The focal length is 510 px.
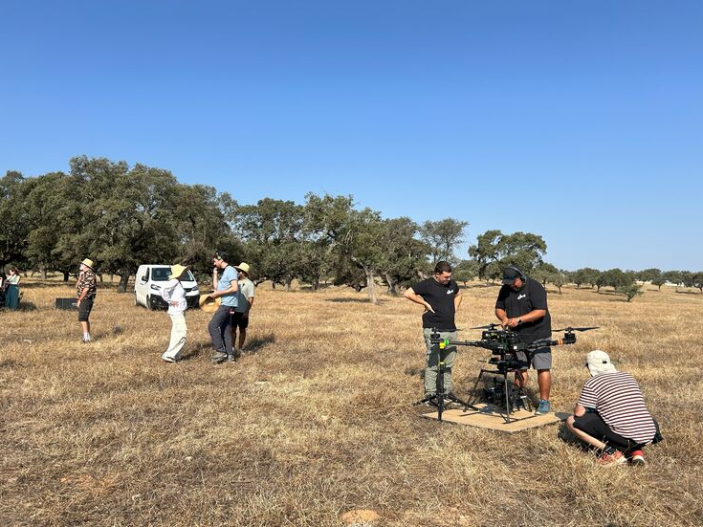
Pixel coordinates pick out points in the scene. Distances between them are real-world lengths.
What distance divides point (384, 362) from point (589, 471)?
573 centimetres

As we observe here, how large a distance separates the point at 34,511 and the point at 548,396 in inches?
220

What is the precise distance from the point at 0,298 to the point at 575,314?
2437 cm

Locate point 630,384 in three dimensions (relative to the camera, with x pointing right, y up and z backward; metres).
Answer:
(2.63, -1.14, -4.84)

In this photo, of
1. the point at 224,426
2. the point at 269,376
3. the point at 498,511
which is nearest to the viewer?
the point at 498,511

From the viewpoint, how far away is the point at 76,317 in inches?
632

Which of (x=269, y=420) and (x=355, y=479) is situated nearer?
(x=355, y=479)

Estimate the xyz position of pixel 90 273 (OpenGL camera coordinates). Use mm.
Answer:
(-5818, -214, -11437)

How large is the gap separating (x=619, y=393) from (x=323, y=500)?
292 cm

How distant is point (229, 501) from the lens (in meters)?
3.86

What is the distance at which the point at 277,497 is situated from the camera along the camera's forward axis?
3.86 m

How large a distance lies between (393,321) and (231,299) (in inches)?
351

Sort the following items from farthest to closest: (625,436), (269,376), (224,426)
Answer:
(269,376) → (224,426) → (625,436)

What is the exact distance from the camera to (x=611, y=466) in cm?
450

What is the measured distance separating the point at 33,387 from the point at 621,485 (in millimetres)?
7238

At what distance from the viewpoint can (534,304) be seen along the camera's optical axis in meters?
6.57

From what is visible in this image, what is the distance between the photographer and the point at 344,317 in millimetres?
19031

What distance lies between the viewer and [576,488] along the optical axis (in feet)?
13.5

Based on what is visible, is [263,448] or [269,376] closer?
[263,448]

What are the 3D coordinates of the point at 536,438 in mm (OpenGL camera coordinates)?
(1932, -1833, -5375)

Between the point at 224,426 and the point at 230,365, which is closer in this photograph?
the point at 224,426

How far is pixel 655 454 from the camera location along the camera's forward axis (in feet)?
16.4

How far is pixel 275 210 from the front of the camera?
193 feet
